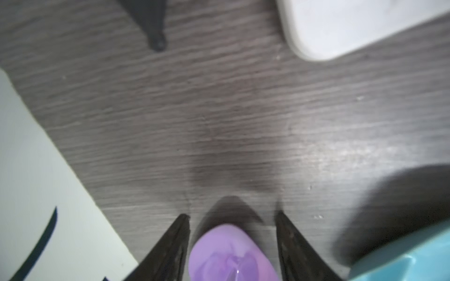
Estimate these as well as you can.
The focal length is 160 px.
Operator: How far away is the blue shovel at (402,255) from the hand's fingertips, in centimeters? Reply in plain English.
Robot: 8.7 centimeters, roughly.
